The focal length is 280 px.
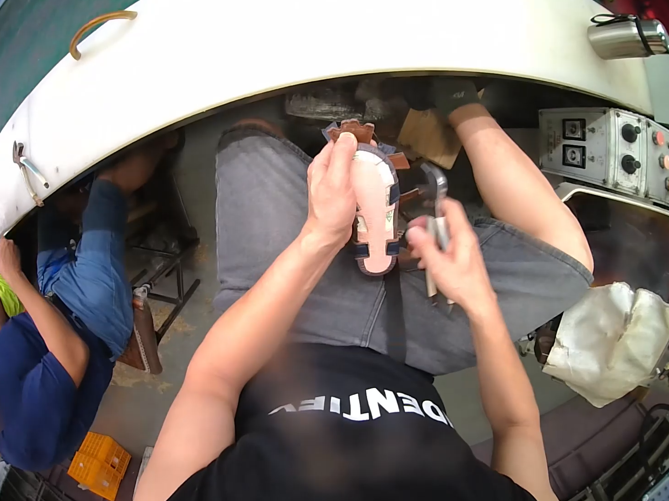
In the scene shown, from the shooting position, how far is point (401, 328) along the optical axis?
0.363 meters

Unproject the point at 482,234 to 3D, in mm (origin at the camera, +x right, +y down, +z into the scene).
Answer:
(228, -26, 389)

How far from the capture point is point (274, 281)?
0.294m

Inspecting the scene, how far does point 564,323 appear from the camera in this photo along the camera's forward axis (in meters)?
0.324

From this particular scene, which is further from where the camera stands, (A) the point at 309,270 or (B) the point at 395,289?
(B) the point at 395,289

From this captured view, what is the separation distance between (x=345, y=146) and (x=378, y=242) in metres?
0.121

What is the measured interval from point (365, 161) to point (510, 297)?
27.2 cm

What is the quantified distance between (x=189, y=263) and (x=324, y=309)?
3.157 feet

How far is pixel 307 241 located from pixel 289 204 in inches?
4.84

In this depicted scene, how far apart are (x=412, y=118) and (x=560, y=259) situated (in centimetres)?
41.8

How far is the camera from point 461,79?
0.406m

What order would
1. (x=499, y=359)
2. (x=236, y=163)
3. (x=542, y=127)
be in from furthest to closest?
1. (x=542, y=127)
2. (x=236, y=163)
3. (x=499, y=359)

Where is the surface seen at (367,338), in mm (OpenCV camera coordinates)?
(42, 113, 345)

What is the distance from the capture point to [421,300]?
0.389 meters

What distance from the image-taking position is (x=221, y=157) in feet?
1.280

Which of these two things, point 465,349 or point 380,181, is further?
point 465,349

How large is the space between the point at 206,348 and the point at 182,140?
38.07 inches

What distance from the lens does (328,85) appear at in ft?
2.700

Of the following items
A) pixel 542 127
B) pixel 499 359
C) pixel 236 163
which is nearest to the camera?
pixel 499 359

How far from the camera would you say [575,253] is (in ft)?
0.932

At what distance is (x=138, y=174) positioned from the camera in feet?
2.248

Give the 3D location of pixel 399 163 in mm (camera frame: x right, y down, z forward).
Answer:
(73, -99, 302)
